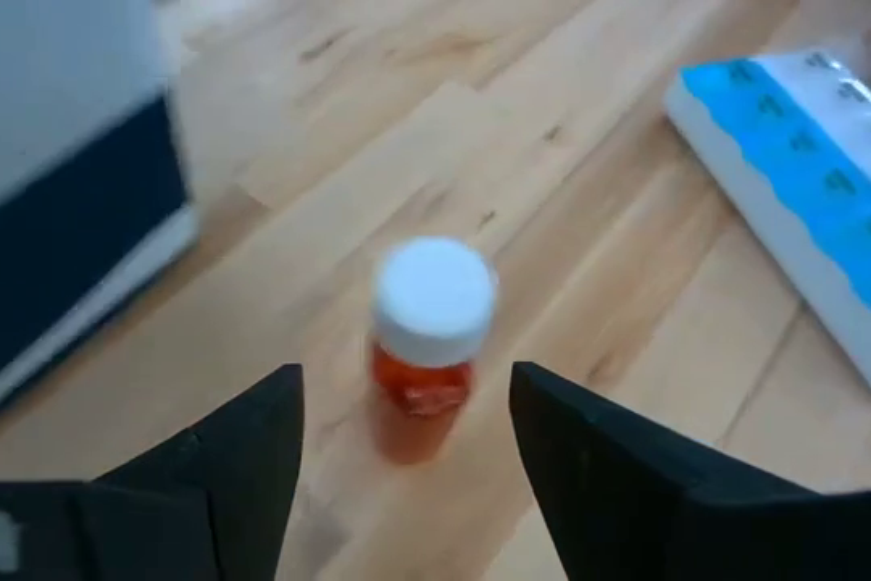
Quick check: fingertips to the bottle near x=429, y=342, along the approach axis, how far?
1.7 cm
